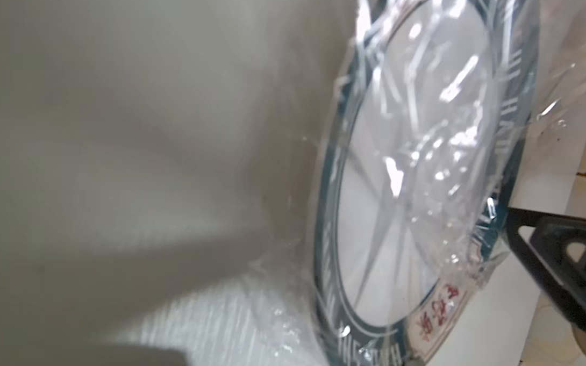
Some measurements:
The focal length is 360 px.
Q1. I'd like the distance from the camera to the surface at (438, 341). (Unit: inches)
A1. around 9 in

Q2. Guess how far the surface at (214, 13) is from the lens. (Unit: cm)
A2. around 7 cm

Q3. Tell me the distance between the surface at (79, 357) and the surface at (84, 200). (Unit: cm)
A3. around 3 cm

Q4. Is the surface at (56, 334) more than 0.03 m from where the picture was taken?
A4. yes

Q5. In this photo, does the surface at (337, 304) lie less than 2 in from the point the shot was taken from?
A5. no

